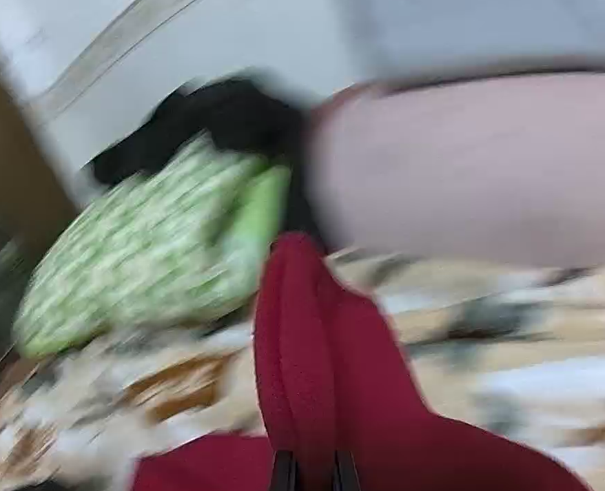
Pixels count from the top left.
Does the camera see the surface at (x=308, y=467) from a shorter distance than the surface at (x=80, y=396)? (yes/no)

yes

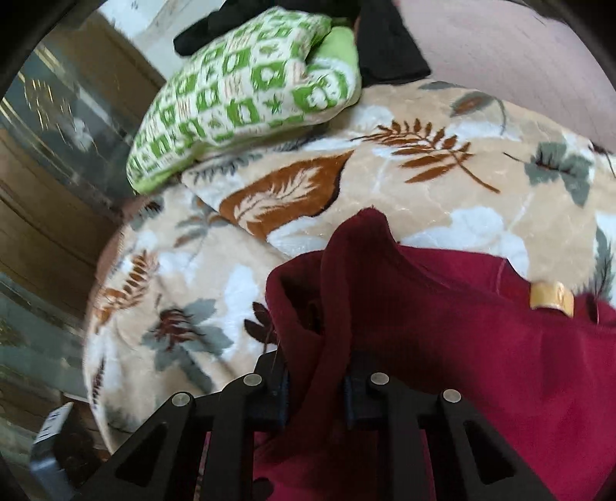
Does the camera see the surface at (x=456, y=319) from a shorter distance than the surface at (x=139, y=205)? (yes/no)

yes

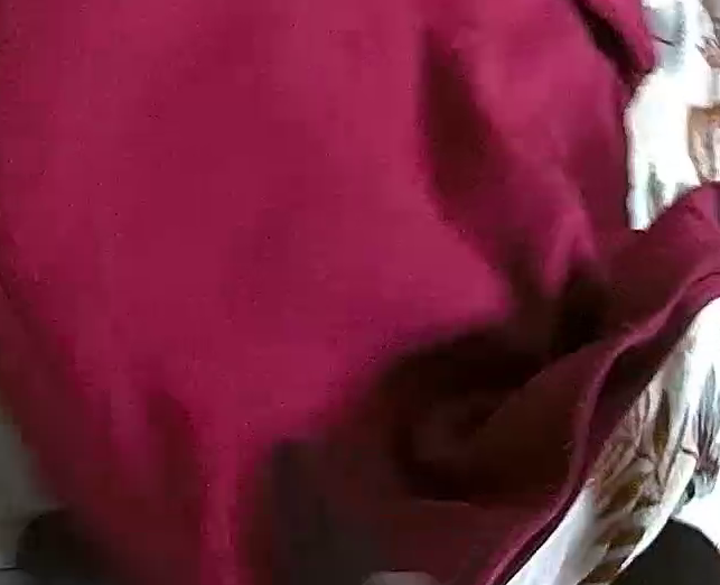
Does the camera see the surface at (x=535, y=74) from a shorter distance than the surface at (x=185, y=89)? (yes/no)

no

